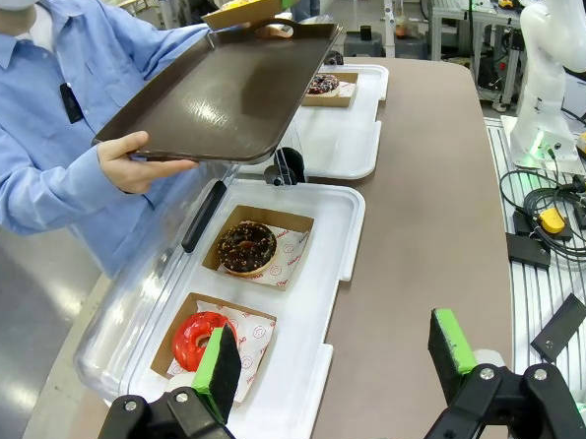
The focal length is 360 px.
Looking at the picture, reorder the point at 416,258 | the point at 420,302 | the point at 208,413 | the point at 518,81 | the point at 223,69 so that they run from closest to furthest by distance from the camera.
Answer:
the point at 208,413 < the point at 420,302 < the point at 416,258 < the point at 223,69 < the point at 518,81

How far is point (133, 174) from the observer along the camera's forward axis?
0.405 m

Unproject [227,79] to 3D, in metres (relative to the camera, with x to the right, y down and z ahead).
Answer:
(-0.107, -0.229, 0.549)

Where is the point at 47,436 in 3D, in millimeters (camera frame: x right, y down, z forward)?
(-1154, 1009, 1157)

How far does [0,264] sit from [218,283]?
242.0cm

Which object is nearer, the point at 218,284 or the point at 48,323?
the point at 218,284

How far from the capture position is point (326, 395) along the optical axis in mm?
409

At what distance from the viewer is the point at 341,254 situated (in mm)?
540

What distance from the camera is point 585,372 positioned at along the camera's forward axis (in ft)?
1.474

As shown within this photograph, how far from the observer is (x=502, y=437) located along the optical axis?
0.327 meters

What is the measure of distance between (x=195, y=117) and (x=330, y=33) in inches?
11.36

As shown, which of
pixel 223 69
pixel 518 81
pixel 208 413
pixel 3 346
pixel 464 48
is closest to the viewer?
pixel 208 413

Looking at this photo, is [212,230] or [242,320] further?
[212,230]

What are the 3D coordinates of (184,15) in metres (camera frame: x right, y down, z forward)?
(-1.038, -1.941, 2.913)

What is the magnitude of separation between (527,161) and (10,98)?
3.743 feet

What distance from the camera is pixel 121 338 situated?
30.9cm

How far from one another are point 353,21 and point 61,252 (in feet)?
11.229

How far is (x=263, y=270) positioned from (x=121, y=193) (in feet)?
0.768

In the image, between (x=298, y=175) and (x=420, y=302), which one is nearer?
(x=420, y=302)

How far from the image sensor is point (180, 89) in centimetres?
56.5

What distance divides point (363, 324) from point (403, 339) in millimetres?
58

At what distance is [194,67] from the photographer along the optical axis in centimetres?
61.1

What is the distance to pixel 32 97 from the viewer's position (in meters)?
0.451
